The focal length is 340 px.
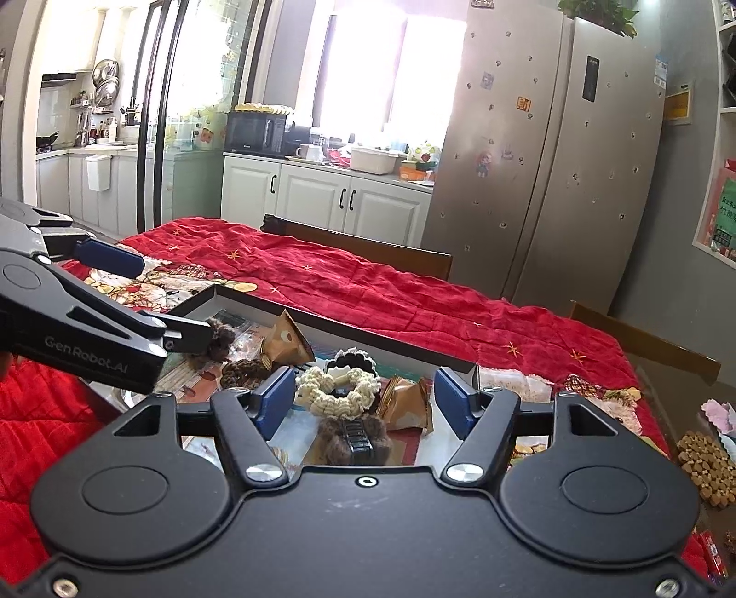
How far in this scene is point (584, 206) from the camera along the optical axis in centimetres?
114.5

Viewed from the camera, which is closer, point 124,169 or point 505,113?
point 505,113

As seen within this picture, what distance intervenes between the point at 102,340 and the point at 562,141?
1442 millimetres

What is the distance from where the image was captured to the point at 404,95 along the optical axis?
6.404ft

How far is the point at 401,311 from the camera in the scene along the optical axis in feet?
1.595

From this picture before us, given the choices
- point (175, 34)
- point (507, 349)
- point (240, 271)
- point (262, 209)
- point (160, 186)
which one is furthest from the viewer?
point (262, 209)

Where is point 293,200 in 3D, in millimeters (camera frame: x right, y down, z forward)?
(-424, -520, 1924)

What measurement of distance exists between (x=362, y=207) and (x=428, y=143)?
548 mm

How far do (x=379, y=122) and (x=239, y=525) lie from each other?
232.9 centimetres

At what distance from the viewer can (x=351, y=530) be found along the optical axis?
0.141 feet

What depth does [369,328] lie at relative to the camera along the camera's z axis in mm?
440

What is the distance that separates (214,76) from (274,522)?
8.088 ft

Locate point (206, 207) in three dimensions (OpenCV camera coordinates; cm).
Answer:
(-110.9, -57.5, 215.5)

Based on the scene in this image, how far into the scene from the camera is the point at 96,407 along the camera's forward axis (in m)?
0.207

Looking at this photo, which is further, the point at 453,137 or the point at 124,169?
the point at 124,169

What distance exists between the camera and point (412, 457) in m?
0.257

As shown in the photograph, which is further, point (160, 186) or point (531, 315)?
point (160, 186)

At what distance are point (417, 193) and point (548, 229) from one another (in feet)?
2.340

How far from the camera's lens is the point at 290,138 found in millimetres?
1892

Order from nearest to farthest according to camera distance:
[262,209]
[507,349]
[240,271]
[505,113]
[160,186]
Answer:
[507,349] < [240,271] < [505,113] < [160,186] < [262,209]

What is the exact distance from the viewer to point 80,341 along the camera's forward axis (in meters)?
0.081

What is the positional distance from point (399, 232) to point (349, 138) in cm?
79.5

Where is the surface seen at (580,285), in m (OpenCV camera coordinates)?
(0.910, -0.017, 1.250)
